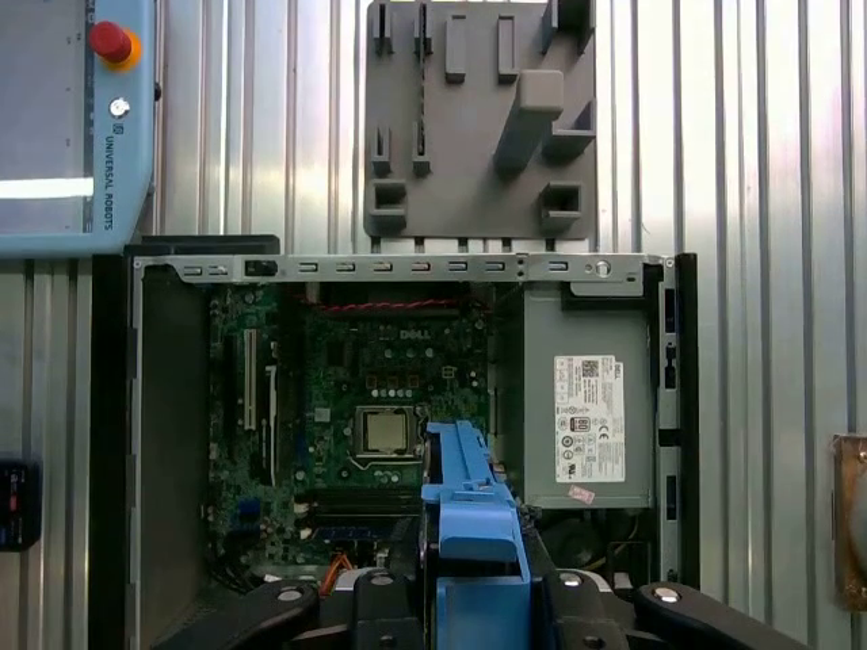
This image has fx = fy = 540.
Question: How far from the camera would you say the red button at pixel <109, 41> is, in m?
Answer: 0.429 m

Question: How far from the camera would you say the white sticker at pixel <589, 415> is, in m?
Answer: 0.330 m

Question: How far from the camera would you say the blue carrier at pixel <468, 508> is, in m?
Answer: 0.140 m

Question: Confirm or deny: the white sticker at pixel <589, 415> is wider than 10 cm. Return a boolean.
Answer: false

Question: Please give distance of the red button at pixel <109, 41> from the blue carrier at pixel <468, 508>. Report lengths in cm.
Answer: 48.6 cm

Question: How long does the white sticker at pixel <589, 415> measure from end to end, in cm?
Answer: 7.7 cm

